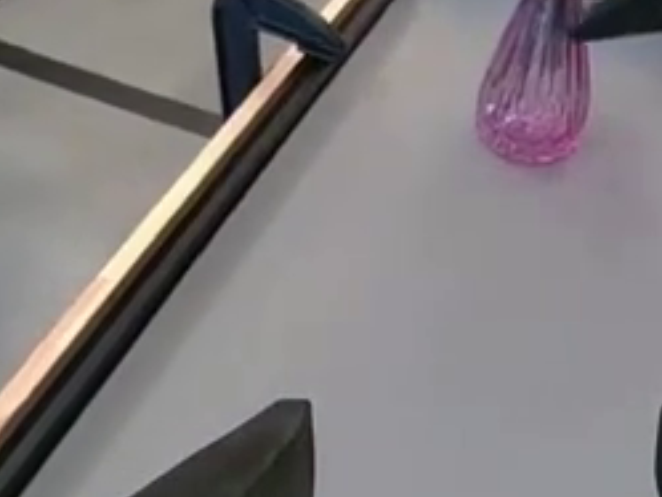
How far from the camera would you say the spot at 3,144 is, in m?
1.93 metres
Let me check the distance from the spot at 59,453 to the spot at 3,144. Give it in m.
1.65 metres
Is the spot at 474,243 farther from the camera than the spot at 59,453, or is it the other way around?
the spot at 474,243
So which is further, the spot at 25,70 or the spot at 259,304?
the spot at 25,70
